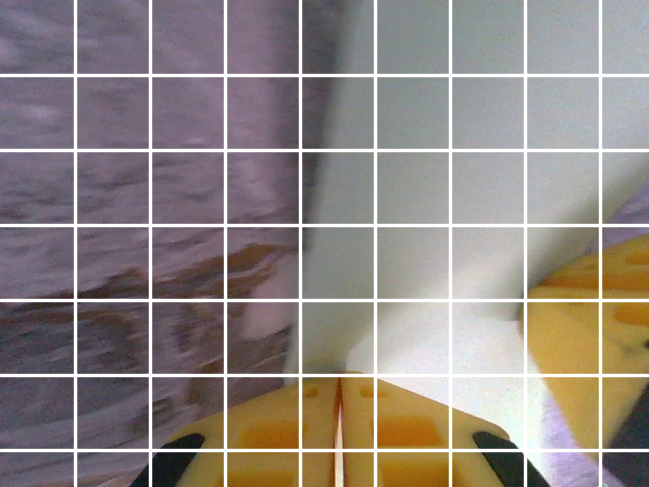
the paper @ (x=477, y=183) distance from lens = 8.4 centimetres
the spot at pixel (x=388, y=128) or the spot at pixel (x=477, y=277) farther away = the spot at pixel (x=477, y=277)
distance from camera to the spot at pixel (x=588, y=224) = 11.5 centimetres
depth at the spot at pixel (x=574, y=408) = 9.5 centimetres
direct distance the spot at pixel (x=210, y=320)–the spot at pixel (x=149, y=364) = 1.2 centimetres
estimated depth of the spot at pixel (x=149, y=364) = 6.7 centimetres
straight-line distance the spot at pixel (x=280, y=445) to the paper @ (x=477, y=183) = 6.4 centimetres
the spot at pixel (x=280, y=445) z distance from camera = 7.0 centimetres
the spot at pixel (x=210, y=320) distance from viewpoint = 6.9 centimetres
